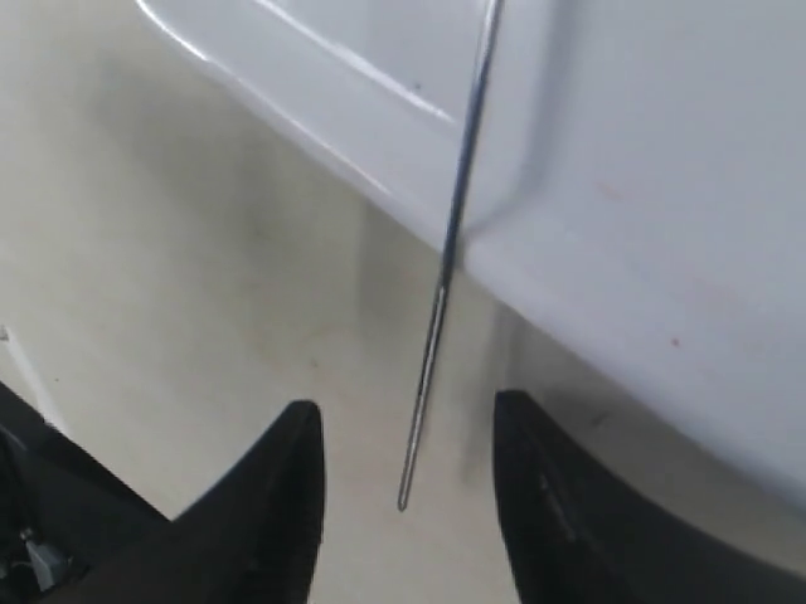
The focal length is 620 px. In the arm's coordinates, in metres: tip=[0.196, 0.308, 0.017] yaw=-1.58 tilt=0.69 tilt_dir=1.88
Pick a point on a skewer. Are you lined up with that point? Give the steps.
Skewer: pixel (441, 290)
Spot straight below the gripper: (466, 393)
Gap right in the picture ≈ -0.009 m
Gap up in the picture ≈ 0.023 m
Picture right, in the arm's axes = (cos(yaw), sin(yaw)) = (cos(-1.58), sin(-1.58)) = (-0.009, -1.000)
Picture up, in the arm's axes = (-sin(yaw), cos(yaw)) = (1.000, -0.009)
Move = gap right · picture right + gap up · picture up = -0.009 · (-0.009, -1.000) + 0.023 · (1.000, -0.009) = (0.023, 0.009) m
Target = tip + move = (0.196, 0.308) + (0.023, 0.009) = (0.219, 0.317) m
Distance to move = √(0.023² + 0.009²) = 0.025 m
Lined up (within 0.02 m)? 0.025 ≥ 0.02, so no
